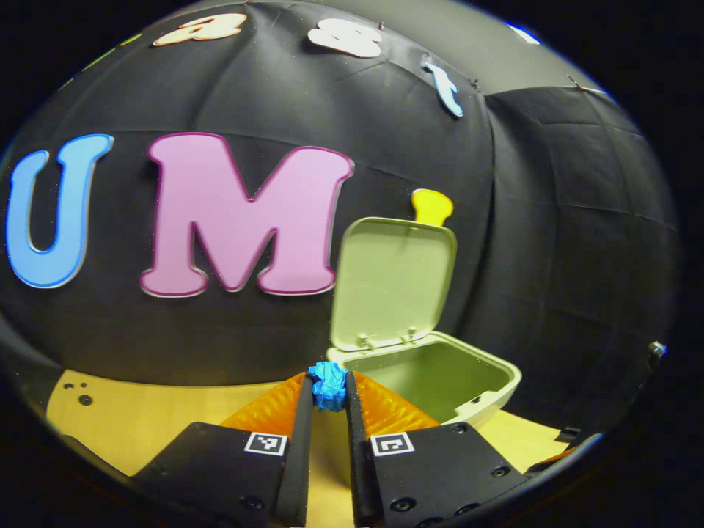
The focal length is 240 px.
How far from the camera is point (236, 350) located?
0.41 m

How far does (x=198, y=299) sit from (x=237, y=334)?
11.5 cm

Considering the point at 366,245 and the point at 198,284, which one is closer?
the point at 366,245

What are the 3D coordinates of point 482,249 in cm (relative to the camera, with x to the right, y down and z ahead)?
(41.9, -5.4, 67.1)

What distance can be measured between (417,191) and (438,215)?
0.268 ft

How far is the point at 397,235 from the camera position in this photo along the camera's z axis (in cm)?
29.5

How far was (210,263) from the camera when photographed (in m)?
0.33

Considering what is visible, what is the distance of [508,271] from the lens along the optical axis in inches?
23.95

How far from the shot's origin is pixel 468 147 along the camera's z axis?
54.3cm

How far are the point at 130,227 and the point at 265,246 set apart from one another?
24.3 centimetres

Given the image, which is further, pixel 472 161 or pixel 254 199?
pixel 472 161

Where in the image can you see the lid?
[393,280]

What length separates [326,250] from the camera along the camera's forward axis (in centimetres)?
42.7

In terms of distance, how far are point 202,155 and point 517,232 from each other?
0.80 m

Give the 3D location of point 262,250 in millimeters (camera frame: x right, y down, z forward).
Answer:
(-149, -27, 371)

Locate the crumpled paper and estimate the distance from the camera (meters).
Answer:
(329, 385), 0.114 meters

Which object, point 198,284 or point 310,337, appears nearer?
point 198,284

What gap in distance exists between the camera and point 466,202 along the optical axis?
571 mm

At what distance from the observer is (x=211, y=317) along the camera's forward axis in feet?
1.19
